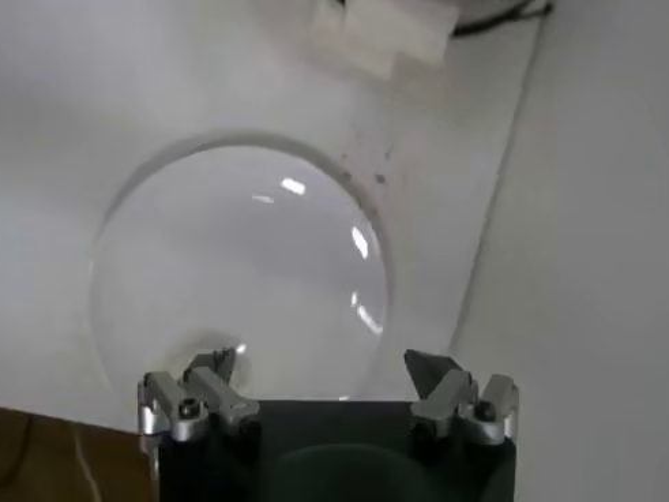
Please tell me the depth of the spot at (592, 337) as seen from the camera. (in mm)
399 millimetres
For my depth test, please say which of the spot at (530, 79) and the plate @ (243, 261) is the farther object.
the spot at (530, 79)
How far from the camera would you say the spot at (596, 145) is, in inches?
18.0 inches
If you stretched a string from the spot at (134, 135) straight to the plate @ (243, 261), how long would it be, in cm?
17.3 centimetres
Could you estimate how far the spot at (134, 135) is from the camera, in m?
0.446 metres
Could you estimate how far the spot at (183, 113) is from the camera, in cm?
46.0 centimetres
